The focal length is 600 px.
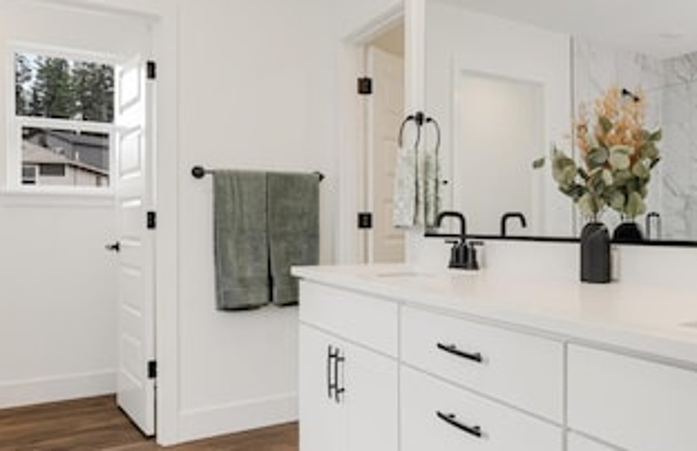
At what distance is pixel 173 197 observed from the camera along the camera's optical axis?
3.19 m

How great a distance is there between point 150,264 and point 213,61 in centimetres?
107

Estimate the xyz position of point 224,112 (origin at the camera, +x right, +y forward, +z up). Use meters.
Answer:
(-0.60, 3.30, 0.58)

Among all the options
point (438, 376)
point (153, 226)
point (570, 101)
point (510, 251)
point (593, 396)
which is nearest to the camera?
point (593, 396)

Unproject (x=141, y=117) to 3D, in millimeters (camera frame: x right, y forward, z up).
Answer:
(-1006, 3325, 551)

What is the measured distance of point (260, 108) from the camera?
11.1ft

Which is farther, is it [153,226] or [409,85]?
[153,226]

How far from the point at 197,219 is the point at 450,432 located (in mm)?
2157

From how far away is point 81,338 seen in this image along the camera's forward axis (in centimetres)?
409

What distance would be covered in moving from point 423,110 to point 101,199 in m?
2.46

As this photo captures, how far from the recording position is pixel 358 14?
3.13 metres

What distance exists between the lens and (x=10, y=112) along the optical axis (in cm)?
400

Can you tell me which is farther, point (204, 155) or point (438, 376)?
point (204, 155)

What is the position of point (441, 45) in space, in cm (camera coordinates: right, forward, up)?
(39, 242, 73)

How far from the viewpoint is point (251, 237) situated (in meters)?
3.27

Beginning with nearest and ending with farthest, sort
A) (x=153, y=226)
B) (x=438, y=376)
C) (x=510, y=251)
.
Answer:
(x=438, y=376) → (x=510, y=251) → (x=153, y=226)

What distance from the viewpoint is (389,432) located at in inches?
65.3

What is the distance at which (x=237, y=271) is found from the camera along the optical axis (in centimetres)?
324

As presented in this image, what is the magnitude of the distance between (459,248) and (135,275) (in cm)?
196

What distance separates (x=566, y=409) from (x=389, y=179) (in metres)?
2.37

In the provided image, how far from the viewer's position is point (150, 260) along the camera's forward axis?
3.23 m

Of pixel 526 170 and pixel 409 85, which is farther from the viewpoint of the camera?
pixel 409 85

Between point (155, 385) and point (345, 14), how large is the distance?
6.98 ft
